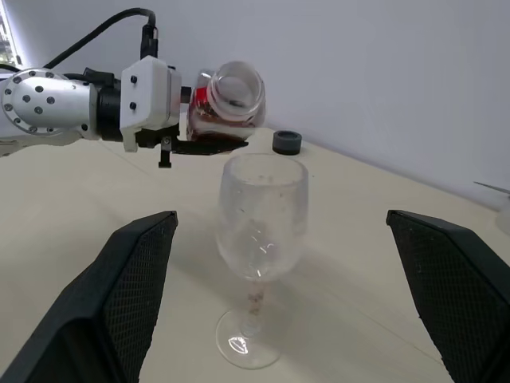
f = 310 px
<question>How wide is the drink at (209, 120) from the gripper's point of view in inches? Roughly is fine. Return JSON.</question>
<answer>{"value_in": 2}</answer>
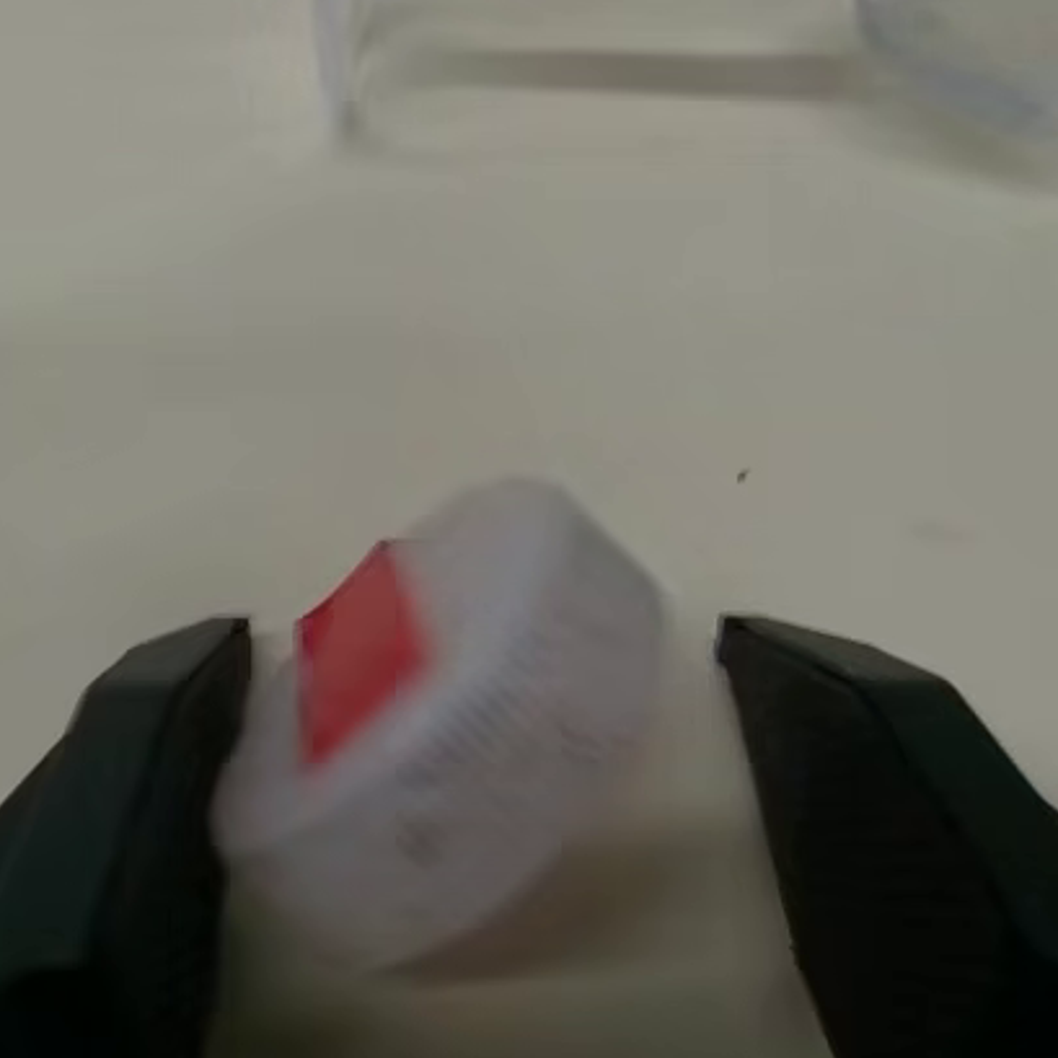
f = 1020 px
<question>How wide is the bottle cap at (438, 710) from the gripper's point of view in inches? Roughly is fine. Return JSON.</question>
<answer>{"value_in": 1}</answer>
